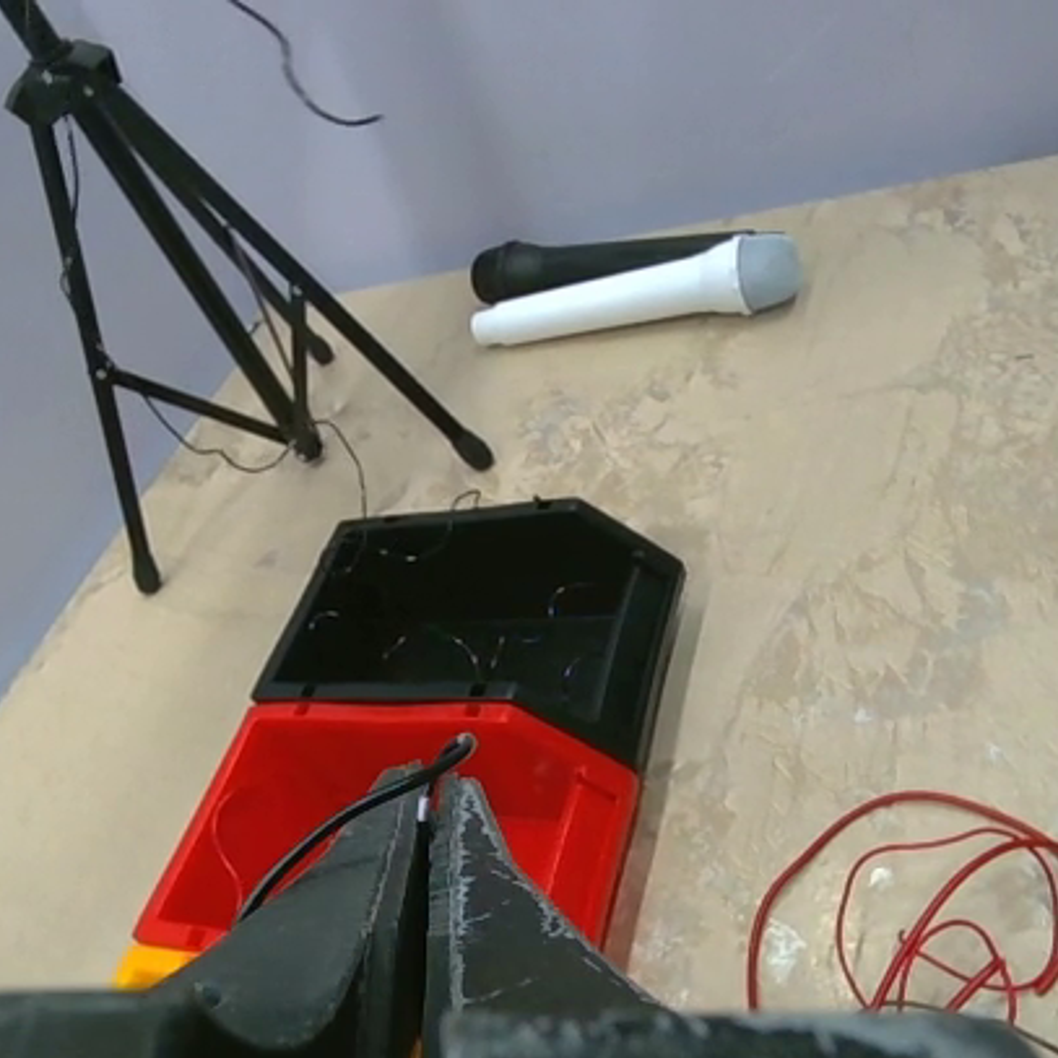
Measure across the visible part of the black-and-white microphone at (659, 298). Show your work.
True size ≈ 22.1 cm
Opposite edges: (495, 345), (798, 260)
Apparent size = √((798 - 495)² + (345 - 260)²) = 315 px
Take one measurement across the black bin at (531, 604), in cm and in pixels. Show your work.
True size ≈ 18.5 cm
Opposite edges: (309, 581), (670, 645)
Apparent size = √((670 - 309)² + (645 - 581)²) = 367 px
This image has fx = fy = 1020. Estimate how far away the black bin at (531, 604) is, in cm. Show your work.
Distance from the camera = focal length · true size / apparent size = 1020 · 18.5 / 367 = 51.4 cm
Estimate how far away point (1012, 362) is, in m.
0.541
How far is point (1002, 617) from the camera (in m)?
0.442
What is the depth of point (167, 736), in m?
0.613
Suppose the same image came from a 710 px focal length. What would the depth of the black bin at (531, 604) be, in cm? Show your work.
Distance from the camera = focal length · true size / apparent size = 710 · 18.5 / 367 = 35.8 cm
